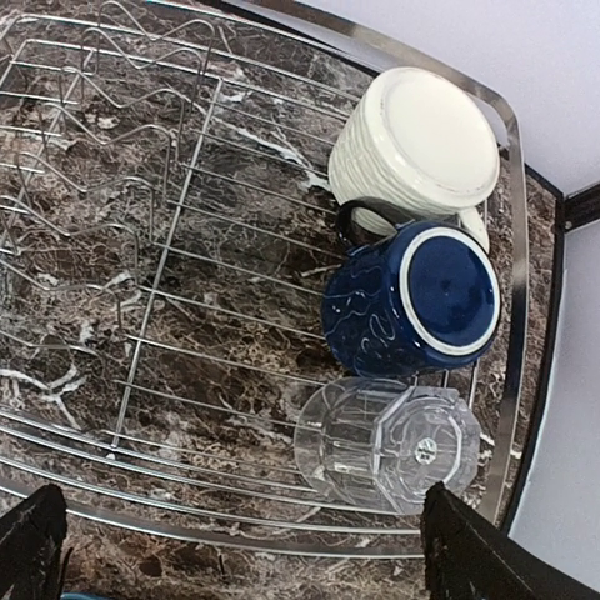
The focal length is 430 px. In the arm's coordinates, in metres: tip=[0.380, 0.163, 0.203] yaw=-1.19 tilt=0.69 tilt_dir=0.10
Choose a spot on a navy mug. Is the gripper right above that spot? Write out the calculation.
Navy mug: at (411, 300)
Spot straight below the gripper: (184, 437)
Error right in the picture ≈ 0.103 m
Error up in the picture ≈ 0.074 m
Picture right, in the arm's axes = (cos(yaw), sin(yaw)) = (cos(-1.19), sin(-1.19)) = (0.372, -0.928)
Picture up, in the arm's axes = (-sin(yaw), cos(yaw)) = (0.928, 0.372)
Move = error right · picture right + error up · picture up = 0.103 · (0.372, -0.928) + 0.074 · (0.928, 0.372) = (0.107, -0.068) m
Goal = tip + move = (0.380, 0.163) + (0.107, -0.068) = (0.487, 0.095) m
Distance to move = √(0.107² + (-0.068)²) = 0.127 m
Lined up (within 0.02 m)? 0.127 ≥ 0.02, so no
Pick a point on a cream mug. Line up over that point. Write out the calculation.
Cream mug: at (414, 149)
Spot straight below the gripper: (184, 437)
Error right in the picture ≈ 0.117 m
Error up in the picture ≈ 0.162 m
Picture right, in the arm's axes = (cos(yaw), sin(yaw)) = (cos(-1.19), sin(-1.19)) = (0.372, -0.928)
Picture up, in the arm's axes = (-sin(yaw), cos(yaw)) = (0.928, 0.372)
Move = error right · picture right + error up · picture up = 0.117 · (0.372, -0.928) + 0.162 · (0.928, 0.372) = (0.194, -0.048) m
Goal = tip + move = (0.380, 0.163) + (0.194, -0.048) = (0.574, 0.115) m
Distance to move = √(0.194² + (-0.048)²) = 0.200 m
Already lined up (within 0.02 m)? 0.200 ≥ 0.02, so no
